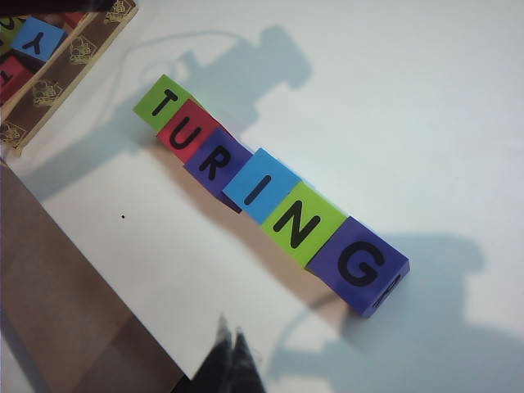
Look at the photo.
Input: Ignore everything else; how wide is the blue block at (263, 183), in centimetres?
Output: Around 5.0 centimetres.
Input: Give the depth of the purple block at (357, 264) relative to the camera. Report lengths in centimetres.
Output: Around 26.2 centimetres.
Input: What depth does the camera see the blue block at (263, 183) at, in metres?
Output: Around 0.309 metres.
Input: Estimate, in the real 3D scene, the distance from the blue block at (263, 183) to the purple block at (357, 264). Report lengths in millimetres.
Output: Around 100 millimetres.
